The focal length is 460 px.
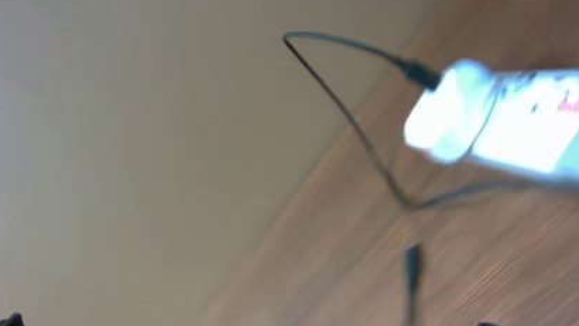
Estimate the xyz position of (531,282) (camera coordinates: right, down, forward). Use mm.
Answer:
(135, 67, 266)

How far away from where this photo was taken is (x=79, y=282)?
2.281 feet

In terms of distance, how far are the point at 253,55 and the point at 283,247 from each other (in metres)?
0.249

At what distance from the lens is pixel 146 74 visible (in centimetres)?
57.4

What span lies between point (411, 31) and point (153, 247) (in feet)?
1.550

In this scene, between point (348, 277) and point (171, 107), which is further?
point (171, 107)

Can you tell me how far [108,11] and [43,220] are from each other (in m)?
0.322

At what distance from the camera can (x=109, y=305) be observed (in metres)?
0.718

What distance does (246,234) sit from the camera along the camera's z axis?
0.688 m

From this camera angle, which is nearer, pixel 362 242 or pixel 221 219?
pixel 362 242

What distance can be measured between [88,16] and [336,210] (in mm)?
376

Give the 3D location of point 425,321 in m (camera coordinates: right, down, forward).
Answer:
(0.092, 0.108, 0.318)

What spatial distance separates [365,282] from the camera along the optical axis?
40.2 cm

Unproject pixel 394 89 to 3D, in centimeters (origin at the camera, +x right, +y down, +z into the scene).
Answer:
(12.2, -8.6, 55.3)

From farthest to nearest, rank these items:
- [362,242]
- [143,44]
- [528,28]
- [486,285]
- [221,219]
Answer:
[221,219] → [143,44] → [362,242] → [528,28] → [486,285]

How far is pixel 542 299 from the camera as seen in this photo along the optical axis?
255 mm

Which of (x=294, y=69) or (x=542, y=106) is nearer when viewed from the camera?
(x=542, y=106)

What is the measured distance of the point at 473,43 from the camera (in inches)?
17.88

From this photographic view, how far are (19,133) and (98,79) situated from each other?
138mm

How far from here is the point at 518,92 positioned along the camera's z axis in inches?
12.56

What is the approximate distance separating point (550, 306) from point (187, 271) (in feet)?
1.810

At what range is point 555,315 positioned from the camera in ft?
0.801

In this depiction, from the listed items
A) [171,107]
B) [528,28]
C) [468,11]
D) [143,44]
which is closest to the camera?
[528,28]
